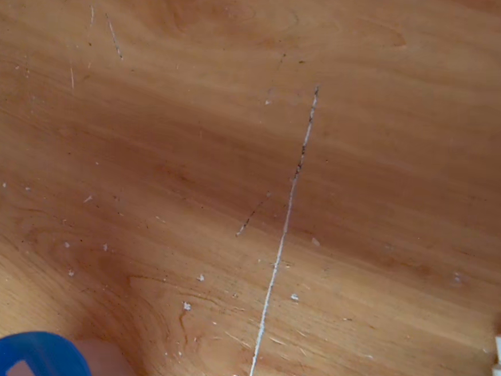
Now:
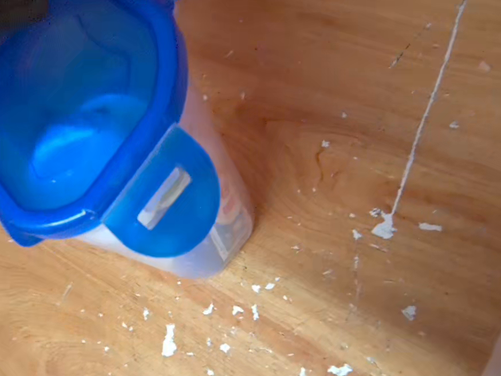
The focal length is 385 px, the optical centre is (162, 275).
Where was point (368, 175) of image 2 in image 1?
[226, 341]
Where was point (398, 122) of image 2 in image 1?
[248, 289]
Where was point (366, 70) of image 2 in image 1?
[218, 233]
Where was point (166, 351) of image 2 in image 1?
out of view
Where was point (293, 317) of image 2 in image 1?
out of view
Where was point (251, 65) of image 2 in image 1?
[110, 214]
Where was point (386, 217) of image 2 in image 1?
out of view
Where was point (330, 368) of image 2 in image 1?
out of view
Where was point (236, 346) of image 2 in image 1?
out of view
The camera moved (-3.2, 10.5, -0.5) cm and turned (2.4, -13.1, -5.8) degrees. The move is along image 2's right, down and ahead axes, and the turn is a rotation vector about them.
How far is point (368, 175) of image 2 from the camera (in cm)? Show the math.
Same point in image 1: (226, 341)
Lens distortion: small, but non-square pixels can throw off triangulation
Depth ≈ 21.9 cm
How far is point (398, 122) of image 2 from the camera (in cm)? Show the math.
Same point in image 1: (248, 289)
Lens distortion: small, but non-square pixels can throw off triangulation
Depth ≈ 21.7 cm
